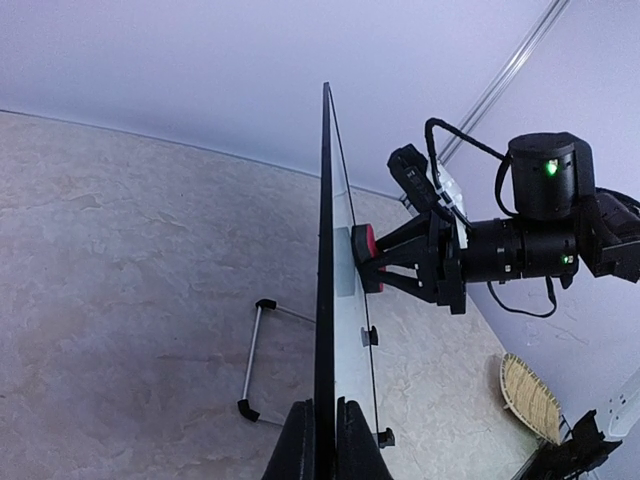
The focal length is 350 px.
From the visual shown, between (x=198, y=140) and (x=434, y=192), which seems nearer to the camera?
(x=434, y=192)

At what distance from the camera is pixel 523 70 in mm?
773

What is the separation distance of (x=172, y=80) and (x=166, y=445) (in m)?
0.542

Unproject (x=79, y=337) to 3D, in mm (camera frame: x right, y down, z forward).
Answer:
(-223, 90, 266)

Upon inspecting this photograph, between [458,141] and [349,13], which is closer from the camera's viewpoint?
[349,13]

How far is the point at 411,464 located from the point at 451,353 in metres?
0.257

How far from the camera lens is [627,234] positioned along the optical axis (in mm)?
218

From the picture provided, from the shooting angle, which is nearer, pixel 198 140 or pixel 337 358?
pixel 337 358

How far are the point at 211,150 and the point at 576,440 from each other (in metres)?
0.871

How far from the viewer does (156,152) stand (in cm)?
53.4

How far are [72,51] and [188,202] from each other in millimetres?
324

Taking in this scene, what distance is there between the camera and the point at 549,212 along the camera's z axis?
9.61 inches

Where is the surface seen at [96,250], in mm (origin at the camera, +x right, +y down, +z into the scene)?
(-253, 11, 344)

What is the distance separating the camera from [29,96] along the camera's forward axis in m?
0.412

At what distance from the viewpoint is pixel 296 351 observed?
1.329ft

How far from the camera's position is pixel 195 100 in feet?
1.876

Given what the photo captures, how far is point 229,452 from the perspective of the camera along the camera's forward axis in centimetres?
27.2
